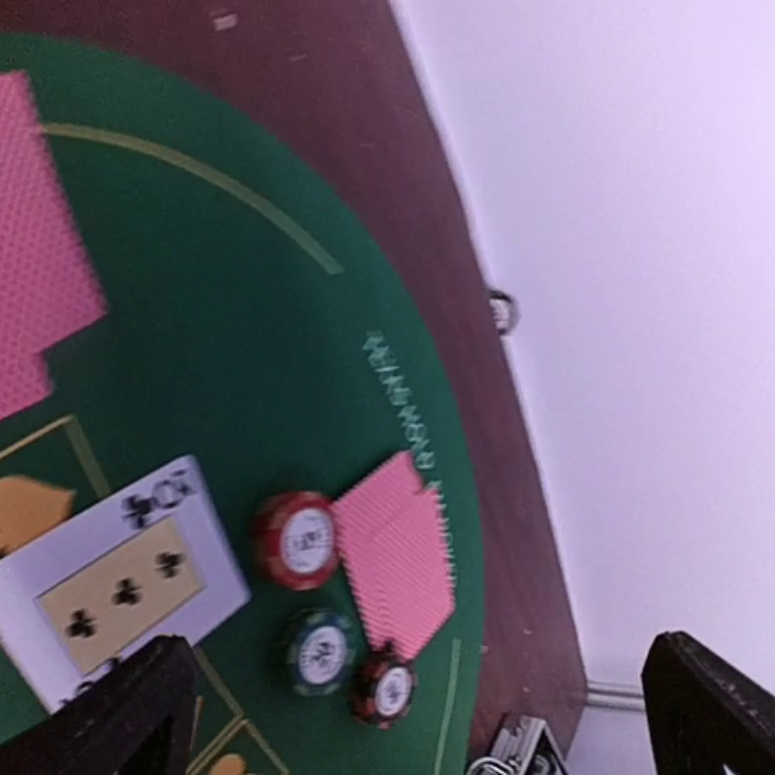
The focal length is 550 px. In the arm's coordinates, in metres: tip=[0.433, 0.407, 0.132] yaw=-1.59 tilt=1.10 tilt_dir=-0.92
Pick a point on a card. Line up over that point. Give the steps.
Card: at (138, 569)
Going straight down, the gripper lands at: (131, 590)
Gap right in the picture ≈ 0.003 m
Gap up in the picture ≈ 0.007 m
Picture right, in the arm's axes = (cos(yaw), sin(yaw)) = (cos(-1.59), sin(-1.59)) = (-0.019, -1.000)
Picture up, in the arm's axes = (-sin(yaw), cos(yaw)) = (1.000, -0.019)
Move = gap right * picture right + gap up * picture up = 0.003 * (-0.019, -1.000) + 0.007 * (1.000, -0.019) = (0.007, -0.003) m
New position = tip + move = (0.433, 0.407) + (0.007, -0.003) = (0.440, 0.404) m
Length of the move = sqrt(0.007^2 + (-0.003)^2) = 0.008 m
Lined up before the move (within 0.02 m)? 0.008 < 0.02, so yes
